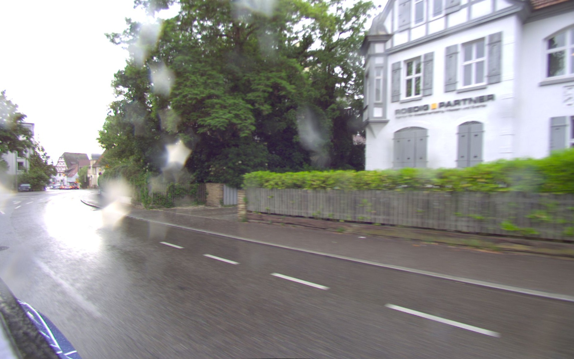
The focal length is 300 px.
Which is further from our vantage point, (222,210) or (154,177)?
(154,177)

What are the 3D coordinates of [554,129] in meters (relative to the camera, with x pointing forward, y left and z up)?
(11.67, -10.64, 1.85)

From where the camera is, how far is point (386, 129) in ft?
52.6

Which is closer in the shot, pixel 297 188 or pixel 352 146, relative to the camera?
pixel 297 188

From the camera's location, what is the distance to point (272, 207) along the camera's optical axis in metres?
9.64

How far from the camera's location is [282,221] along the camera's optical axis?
9271 mm

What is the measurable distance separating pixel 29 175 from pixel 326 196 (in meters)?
75.0

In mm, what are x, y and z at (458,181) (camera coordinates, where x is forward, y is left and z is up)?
(6231, -3671, -65)

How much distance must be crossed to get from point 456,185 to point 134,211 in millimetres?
14705

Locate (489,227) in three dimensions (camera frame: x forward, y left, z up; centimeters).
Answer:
(583, -405, -93)

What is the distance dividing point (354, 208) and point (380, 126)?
9.64 metres

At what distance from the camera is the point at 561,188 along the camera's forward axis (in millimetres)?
5268

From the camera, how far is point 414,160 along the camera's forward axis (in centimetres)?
1477

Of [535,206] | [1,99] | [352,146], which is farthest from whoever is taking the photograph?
[1,99]

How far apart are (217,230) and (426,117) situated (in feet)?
39.3

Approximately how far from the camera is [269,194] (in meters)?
9.72

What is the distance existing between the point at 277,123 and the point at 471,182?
13.4m

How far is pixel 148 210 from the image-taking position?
1538cm

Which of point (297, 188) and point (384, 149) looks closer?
point (297, 188)

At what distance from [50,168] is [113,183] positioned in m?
60.4

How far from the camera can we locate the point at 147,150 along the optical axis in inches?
658

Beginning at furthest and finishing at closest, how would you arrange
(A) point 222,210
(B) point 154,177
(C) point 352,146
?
(C) point 352,146
(B) point 154,177
(A) point 222,210

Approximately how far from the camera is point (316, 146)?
69.9 ft
